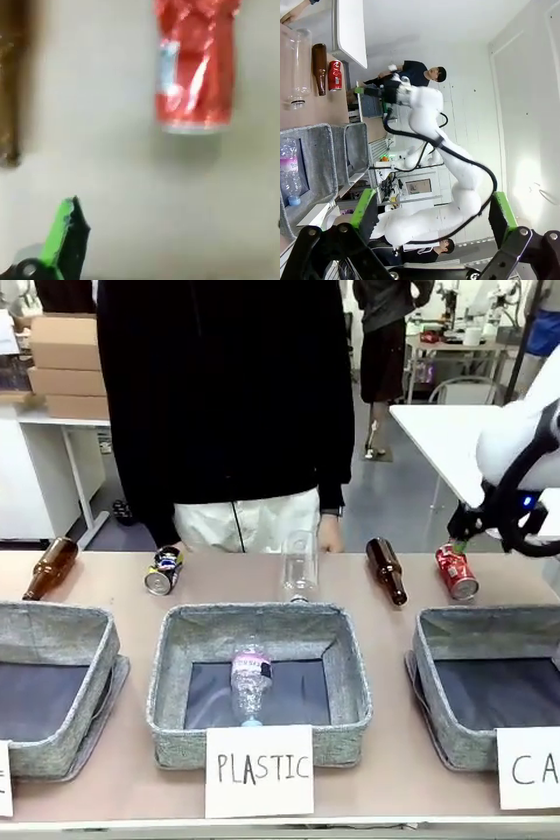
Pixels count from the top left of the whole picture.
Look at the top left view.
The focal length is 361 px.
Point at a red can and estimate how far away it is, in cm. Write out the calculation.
Location: (197, 32)
Edge pixels: (157, 25), (233, 25)
Apparent span = 233 - 157 = 76 px
Actual span ≈ 4.8 cm
Distance = focal length * actual span / apparent span = 361 * 4.8 / 76 = 22.8 cm
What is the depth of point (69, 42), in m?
0.263
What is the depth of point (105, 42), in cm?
26.2
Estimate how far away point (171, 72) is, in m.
0.221
